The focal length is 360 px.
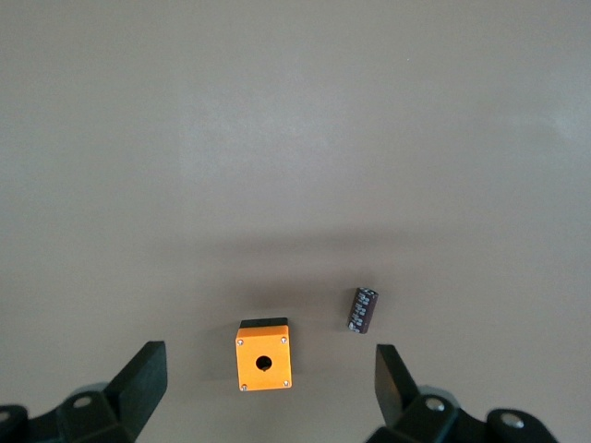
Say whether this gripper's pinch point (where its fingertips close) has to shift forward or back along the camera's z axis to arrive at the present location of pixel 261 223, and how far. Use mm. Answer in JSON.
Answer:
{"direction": "forward", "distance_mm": 357}

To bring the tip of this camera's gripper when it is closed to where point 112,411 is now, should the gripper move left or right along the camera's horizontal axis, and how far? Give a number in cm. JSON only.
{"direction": "left", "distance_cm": 4.6}

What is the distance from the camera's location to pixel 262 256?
0.53 m

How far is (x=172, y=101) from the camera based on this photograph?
49.3 cm

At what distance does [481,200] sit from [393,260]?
0.16m

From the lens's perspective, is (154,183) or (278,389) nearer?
(154,183)

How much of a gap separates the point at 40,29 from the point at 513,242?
736mm

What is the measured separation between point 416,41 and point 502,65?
0.429 feet

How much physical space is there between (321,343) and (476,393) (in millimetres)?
267

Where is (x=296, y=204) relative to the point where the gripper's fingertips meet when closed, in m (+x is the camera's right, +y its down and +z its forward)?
(0.009, -0.087, 0.356)

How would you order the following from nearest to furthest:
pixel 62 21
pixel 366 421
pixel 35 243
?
pixel 62 21
pixel 35 243
pixel 366 421

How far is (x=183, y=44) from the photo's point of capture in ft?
1.59

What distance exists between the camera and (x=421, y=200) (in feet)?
1.73

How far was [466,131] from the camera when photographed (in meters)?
0.52

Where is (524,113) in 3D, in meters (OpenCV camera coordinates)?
(0.331, -0.160, 0.516)

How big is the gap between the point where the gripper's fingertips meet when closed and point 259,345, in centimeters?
33.6

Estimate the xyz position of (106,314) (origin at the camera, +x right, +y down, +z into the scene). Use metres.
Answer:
(-0.285, 0.136, 0.529)

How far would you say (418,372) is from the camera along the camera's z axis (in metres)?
0.56

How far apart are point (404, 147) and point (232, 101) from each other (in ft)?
0.83

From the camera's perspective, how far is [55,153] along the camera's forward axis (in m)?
0.50

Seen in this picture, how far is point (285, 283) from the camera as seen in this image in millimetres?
534

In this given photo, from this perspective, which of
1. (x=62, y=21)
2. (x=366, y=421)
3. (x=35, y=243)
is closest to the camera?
(x=62, y=21)

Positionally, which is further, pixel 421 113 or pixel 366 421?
pixel 366 421

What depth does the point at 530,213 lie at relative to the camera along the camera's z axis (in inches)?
21.11

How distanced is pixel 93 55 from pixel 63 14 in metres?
0.06

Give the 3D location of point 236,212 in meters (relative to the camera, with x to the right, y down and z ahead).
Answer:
(-0.088, -0.015, 0.518)

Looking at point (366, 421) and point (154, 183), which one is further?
point (366, 421)
